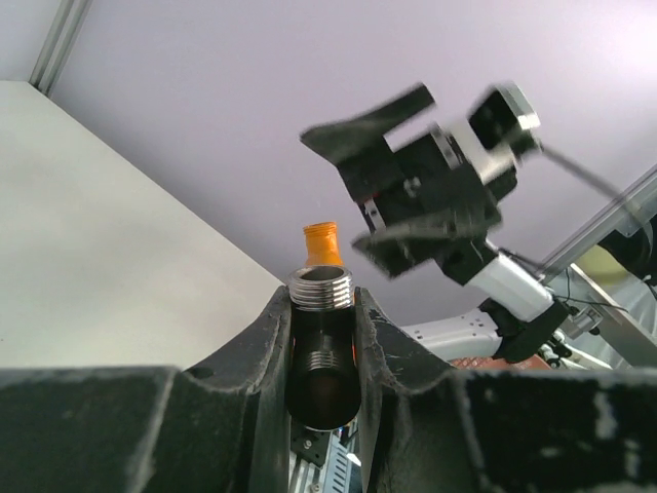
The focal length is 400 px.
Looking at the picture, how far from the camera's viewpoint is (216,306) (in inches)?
25.47

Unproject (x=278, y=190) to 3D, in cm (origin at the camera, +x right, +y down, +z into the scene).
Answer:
(-11.0, -11.8, 83.3)

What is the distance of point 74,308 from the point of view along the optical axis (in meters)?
0.477

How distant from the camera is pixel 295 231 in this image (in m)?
0.859

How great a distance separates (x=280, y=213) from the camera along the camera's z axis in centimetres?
84.9

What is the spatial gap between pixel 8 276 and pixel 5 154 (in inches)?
9.80

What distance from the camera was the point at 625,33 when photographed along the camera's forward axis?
0.659 m

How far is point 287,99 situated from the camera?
77.0cm

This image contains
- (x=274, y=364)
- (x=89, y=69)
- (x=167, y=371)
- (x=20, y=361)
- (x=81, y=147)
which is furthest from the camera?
(x=89, y=69)

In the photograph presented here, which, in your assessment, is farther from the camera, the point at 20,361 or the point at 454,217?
the point at 20,361

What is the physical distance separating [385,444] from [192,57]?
852 millimetres

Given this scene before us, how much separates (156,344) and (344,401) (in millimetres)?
477

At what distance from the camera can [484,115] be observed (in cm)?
32.5

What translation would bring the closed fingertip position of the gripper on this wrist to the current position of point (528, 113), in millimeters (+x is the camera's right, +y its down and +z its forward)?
(155, -122, 158)

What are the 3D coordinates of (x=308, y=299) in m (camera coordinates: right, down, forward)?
(-0.007, 0.016, 0.126)

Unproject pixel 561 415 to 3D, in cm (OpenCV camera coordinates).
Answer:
(1.8, 1.3, 3.1)

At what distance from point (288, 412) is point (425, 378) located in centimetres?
5.3

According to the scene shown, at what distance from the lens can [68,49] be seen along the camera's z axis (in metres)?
0.787

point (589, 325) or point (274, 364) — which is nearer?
point (274, 364)

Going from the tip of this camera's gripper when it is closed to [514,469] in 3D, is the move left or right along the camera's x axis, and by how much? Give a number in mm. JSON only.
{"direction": "right", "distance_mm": 16}

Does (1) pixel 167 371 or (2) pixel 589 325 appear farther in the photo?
(2) pixel 589 325

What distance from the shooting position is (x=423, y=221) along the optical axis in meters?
0.295

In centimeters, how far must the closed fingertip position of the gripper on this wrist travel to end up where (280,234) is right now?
72.5

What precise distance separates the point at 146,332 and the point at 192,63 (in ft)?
1.746

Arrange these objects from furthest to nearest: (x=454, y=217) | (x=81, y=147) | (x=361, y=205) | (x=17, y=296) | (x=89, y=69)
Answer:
(x=89, y=69)
(x=81, y=147)
(x=17, y=296)
(x=361, y=205)
(x=454, y=217)

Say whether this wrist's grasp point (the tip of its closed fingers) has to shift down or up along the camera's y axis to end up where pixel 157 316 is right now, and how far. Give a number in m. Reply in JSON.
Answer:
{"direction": "down", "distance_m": 0.078}

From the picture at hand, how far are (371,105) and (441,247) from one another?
1.667 feet
